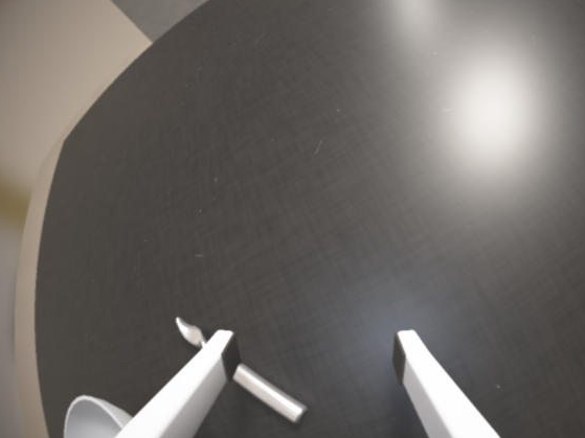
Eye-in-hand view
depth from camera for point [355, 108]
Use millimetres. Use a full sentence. The distance between the lens and point [355, 108] is 212 mm.
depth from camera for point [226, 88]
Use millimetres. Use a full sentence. The distance between the lens and point [226, 88] is 306 mm.
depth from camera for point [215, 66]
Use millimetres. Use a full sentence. The distance between the lens and point [215, 66] is 344 mm.
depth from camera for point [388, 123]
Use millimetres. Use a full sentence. The distance between the lens and point [388, 123] is 194 mm.
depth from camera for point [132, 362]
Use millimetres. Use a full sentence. The distance between the lens and point [132, 362] is 229 mm.
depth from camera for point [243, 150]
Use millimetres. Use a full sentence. The distance between the lens and point [243, 150] is 250 mm.
